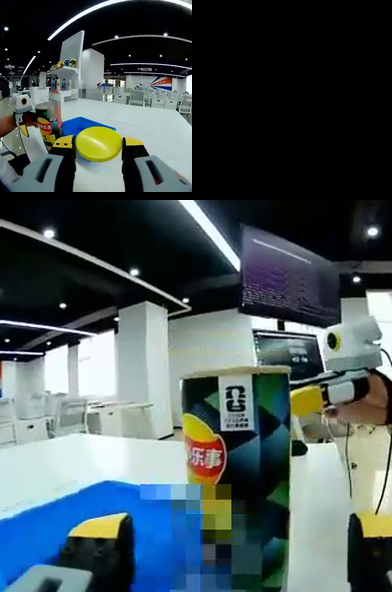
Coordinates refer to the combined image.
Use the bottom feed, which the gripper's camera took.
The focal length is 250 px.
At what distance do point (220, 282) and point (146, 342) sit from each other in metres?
1.663

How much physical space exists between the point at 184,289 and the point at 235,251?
5.970 feet

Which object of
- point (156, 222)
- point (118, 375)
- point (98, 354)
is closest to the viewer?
point (156, 222)

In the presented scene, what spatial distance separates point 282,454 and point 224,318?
5180 millimetres

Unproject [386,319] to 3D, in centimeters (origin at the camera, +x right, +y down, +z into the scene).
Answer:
(340.0, -144.5, 347.7)

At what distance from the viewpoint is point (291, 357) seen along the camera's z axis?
3.252ft

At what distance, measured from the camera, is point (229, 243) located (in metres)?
2.516

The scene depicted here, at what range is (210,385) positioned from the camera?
0.407 feet

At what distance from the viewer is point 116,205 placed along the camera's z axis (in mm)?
2061

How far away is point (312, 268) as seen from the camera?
932 mm

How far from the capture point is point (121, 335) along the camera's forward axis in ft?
15.410

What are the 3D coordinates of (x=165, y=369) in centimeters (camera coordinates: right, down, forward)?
(-60.7, -50.3, 483.5)

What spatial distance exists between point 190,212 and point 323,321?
5.834ft

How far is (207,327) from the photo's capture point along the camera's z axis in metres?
5.153

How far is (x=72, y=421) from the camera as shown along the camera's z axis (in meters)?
2.602

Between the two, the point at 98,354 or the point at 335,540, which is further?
the point at 98,354

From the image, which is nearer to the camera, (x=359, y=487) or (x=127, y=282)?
(x=359, y=487)
